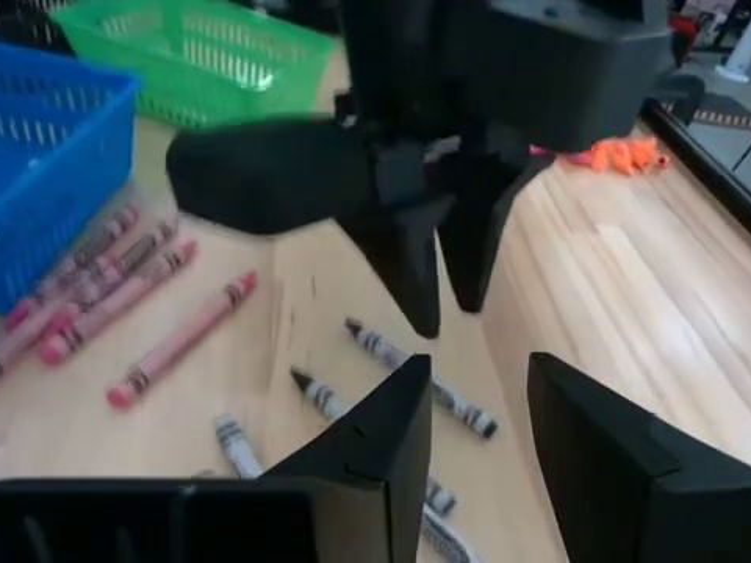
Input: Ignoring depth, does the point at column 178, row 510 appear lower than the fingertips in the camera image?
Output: Yes.
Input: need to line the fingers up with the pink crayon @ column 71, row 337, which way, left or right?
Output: Left.
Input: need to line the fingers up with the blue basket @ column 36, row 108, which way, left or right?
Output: Left.
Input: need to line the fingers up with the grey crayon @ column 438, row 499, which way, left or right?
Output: Left.
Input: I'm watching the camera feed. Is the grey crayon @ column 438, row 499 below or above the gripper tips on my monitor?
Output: Below.
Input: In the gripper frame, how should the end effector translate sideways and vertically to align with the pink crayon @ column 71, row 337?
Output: Left 0.168 meters; down 0.041 meters.
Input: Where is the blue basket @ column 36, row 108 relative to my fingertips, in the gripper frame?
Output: Left 0.242 meters; up 0.049 meters; forward 0.210 meters.
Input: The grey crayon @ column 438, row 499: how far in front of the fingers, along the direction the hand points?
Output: About 0.062 meters.
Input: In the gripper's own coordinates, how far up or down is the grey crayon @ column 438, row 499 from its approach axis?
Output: Down 0.095 meters.
